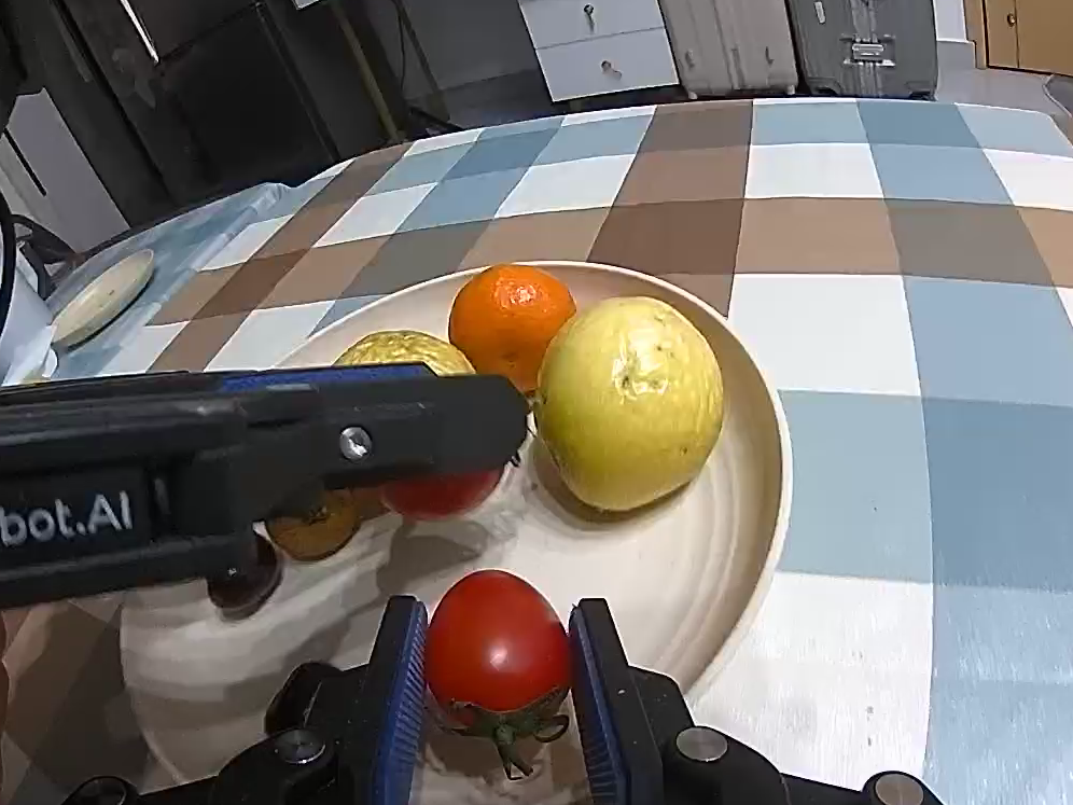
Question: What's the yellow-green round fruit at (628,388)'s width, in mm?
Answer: To grasp the yellow-green round fruit at (628,388), the gripper must open about 46 mm.

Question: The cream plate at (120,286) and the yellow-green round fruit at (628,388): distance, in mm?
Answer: The real-world distance between the cream plate at (120,286) and the yellow-green round fruit at (628,388) is approximately 850 mm.

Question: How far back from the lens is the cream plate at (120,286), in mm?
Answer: From the viewpoint of this photo, the cream plate at (120,286) is 767 mm away.

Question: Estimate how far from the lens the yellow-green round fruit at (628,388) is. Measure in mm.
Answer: The yellow-green round fruit at (628,388) sits 145 mm from the camera.

